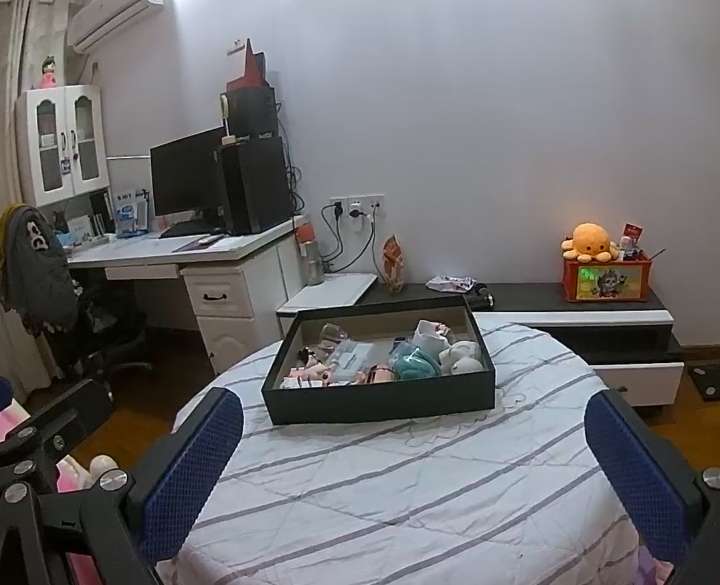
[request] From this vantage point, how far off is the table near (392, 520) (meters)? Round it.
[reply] The depth is 0.3 m.
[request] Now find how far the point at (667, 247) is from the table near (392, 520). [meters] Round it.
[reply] Around 1.6 m.
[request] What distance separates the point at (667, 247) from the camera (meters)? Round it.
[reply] The camera is 1.3 m from the point at (667, 247).
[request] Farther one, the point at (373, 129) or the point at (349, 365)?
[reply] The point at (373, 129), I'd say.
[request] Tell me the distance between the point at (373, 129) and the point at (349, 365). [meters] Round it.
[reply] That's roughly 1.3 m.
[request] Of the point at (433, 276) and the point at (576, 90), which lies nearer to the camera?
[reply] The point at (576, 90), I think.
